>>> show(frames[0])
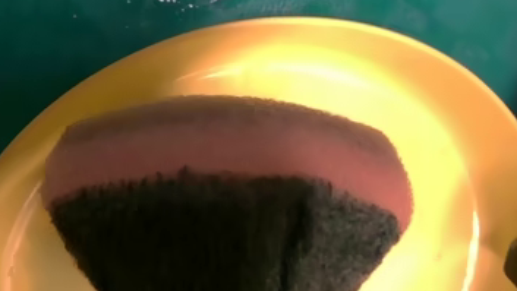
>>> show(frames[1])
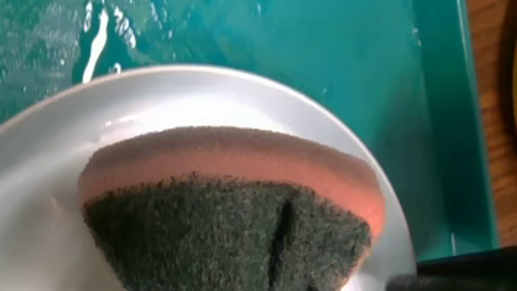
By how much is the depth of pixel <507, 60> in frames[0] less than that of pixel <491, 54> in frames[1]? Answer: 8.9 centimeters
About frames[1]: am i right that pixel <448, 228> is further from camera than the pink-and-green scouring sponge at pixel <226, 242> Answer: Yes
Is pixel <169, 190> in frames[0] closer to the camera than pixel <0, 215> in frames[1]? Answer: Yes
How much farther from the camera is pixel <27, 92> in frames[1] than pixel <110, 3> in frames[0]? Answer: 2.1 centimeters
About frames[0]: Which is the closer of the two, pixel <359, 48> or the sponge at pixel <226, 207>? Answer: The sponge at pixel <226, 207>
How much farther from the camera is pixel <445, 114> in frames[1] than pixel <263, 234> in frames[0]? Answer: 15.1 centimeters
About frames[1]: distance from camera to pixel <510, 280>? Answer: 15.1 centimeters
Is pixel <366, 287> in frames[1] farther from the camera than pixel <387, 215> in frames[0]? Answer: Yes
